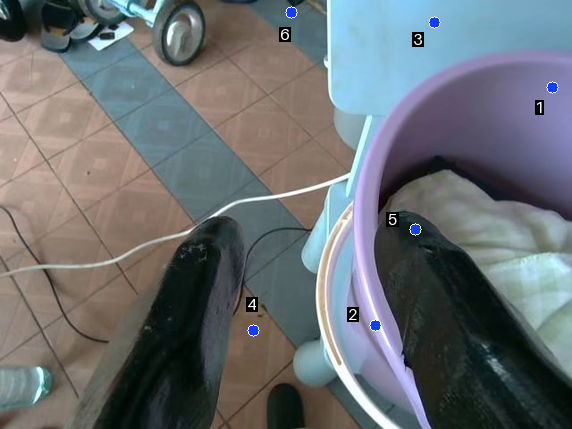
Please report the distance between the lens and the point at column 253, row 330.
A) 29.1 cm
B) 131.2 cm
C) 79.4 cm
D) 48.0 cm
C
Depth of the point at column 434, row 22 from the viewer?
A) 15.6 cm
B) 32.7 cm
B
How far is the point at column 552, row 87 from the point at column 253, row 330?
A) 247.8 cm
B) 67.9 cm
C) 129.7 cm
B
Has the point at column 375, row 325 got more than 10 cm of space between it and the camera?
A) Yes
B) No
A
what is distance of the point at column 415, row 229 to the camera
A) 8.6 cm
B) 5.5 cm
A
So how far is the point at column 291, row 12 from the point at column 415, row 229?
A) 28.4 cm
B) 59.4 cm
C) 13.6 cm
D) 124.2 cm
D
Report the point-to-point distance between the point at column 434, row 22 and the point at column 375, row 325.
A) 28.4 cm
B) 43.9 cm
A
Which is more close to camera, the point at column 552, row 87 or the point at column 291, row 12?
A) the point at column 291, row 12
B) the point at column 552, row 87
B
